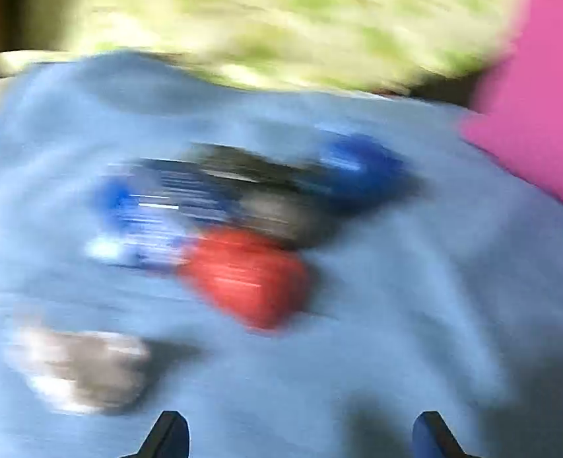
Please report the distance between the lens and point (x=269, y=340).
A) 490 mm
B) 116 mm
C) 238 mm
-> C
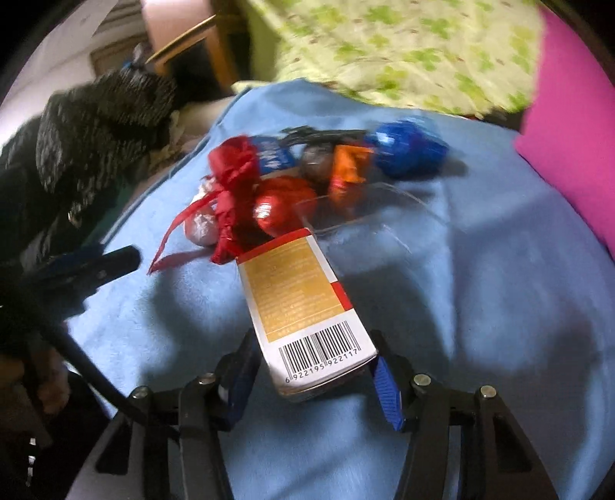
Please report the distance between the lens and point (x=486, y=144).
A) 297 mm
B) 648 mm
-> A
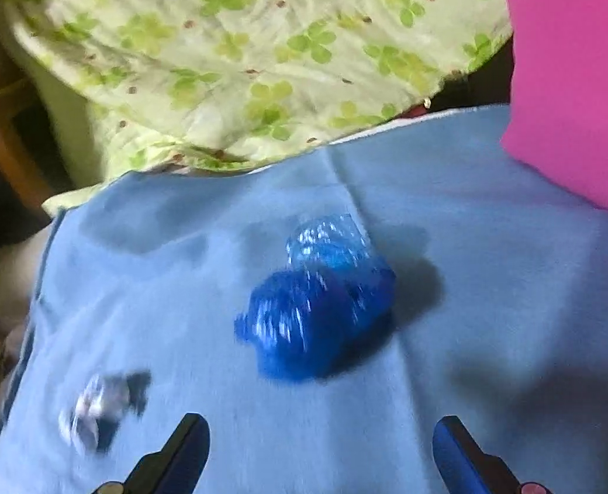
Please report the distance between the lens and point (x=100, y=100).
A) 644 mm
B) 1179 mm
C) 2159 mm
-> A
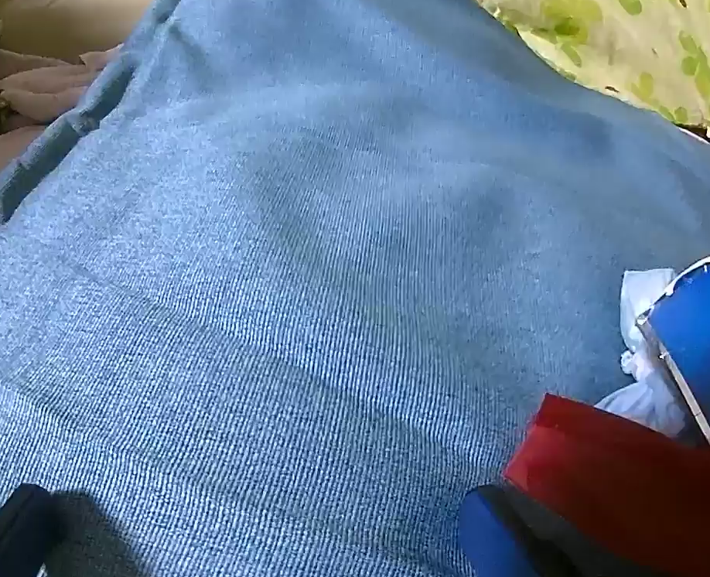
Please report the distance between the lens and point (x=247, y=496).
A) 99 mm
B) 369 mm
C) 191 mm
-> A
